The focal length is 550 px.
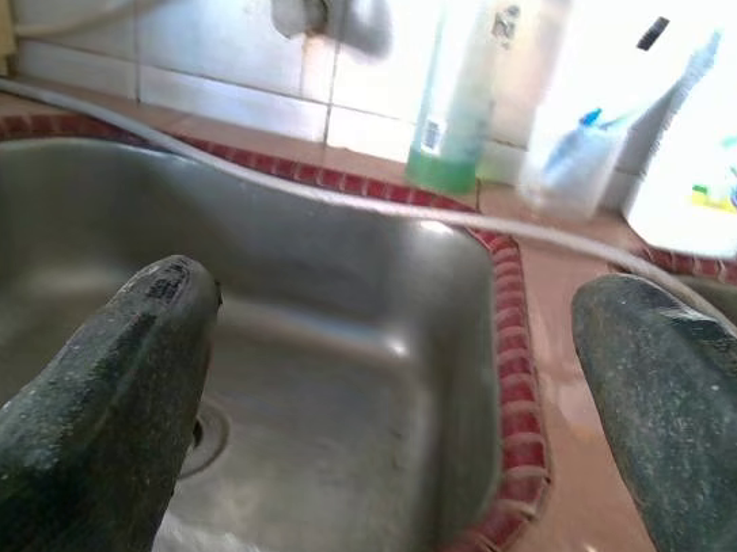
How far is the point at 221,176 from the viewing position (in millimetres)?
436

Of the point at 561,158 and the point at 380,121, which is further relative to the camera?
the point at 380,121

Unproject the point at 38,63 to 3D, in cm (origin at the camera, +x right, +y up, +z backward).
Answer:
(-31.7, 20.4, -51.3)

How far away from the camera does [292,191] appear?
0.424 meters

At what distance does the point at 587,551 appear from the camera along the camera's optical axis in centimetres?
17.6

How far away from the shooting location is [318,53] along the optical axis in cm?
47.2

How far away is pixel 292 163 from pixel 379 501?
270 mm

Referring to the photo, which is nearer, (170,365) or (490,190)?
(170,365)

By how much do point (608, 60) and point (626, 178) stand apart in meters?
0.096

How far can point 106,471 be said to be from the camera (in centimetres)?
6.0

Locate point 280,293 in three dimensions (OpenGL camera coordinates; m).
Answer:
(-0.079, -0.015, -0.479)

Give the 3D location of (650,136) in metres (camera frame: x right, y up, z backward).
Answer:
(0.223, 0.111, -0.428)

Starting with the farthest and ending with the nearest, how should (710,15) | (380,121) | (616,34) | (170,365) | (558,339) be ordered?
1. (380,121)
2. (616,34)
3. (710,15)
4. (558,339)
5. (170,365)

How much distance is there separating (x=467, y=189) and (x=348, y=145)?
0.404 feet

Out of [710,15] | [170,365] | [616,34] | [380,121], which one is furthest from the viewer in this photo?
[380,121]

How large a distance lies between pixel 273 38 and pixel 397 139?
13.9cm

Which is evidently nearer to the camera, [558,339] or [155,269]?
[155,269]

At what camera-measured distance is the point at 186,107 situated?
1.679ft

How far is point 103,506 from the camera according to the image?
6.0 cm

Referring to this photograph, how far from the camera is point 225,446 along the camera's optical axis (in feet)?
1.283

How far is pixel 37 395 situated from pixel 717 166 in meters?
0.437

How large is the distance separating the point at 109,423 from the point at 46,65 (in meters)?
0.575

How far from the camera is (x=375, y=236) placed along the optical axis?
433 millimetres
